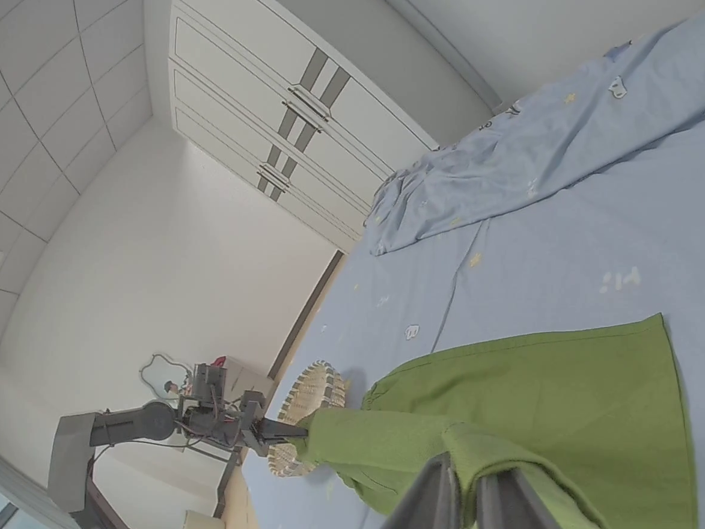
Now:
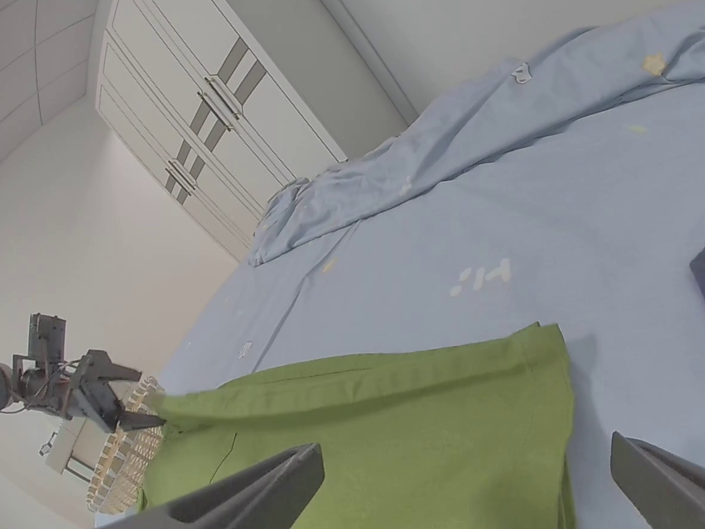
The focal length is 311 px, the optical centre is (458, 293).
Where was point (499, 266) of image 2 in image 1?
[630, 272]
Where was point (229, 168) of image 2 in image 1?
[322, 164]
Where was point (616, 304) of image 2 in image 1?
out of view
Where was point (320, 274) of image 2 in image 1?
[469, 268]
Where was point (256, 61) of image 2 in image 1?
[338, 67]
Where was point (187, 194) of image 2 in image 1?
[281, 192]
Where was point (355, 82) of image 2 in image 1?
[431, 70]
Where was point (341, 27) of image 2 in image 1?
[405, 18]
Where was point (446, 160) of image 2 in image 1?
[563, 170]
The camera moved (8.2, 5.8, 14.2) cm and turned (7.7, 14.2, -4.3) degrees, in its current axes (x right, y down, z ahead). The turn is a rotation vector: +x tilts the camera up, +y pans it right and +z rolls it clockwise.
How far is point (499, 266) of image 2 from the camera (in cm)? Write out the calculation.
In image 1: (630, 272)
Lens distortion: too large to triangulate
Depth by eye ≈ 24.0 cm
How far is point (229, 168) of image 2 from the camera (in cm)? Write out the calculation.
In image 1: (322, 164)
Lens distortion: too large to triangulate
Depth by eye ≈ 132.1 cm
